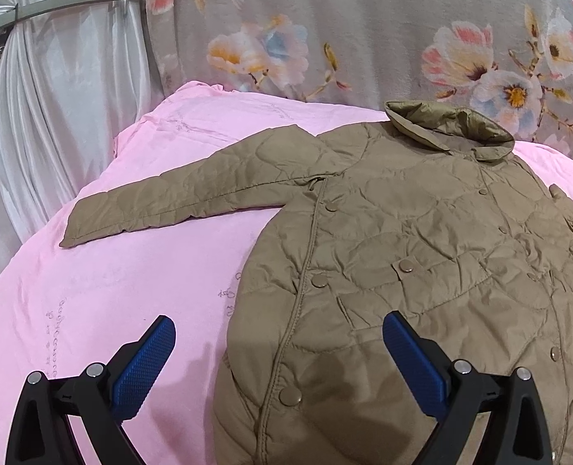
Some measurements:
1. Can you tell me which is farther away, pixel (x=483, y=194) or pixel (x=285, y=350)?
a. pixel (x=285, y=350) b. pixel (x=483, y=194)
b
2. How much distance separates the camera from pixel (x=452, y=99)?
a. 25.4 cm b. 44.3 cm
b
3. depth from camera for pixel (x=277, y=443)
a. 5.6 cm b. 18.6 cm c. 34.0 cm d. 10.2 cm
d
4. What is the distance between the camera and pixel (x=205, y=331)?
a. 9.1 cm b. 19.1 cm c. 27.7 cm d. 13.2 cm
b
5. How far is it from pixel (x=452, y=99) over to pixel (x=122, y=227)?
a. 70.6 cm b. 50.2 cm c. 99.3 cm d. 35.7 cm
a
